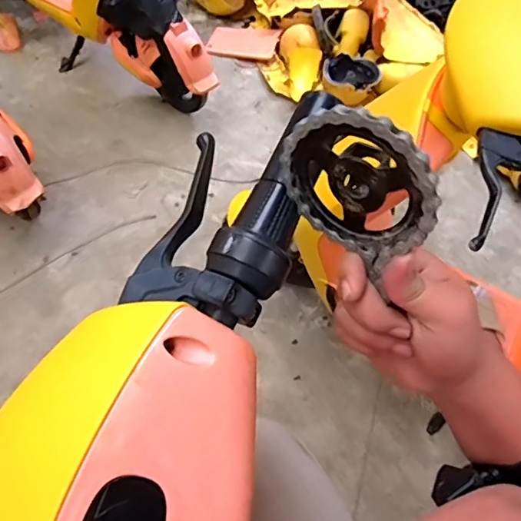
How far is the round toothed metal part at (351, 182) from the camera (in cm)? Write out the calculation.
Edges: (303, 118), (419, 244)
Actual size ≈ 9.7 cm
Size in the image = √((419 - 303)² + (244 - 118)²) = 171 px
Focal length ≈ 500 px
Distance = focal length × actual size / size in the image = 500 × 9.7 / 171 = 28.4 cm
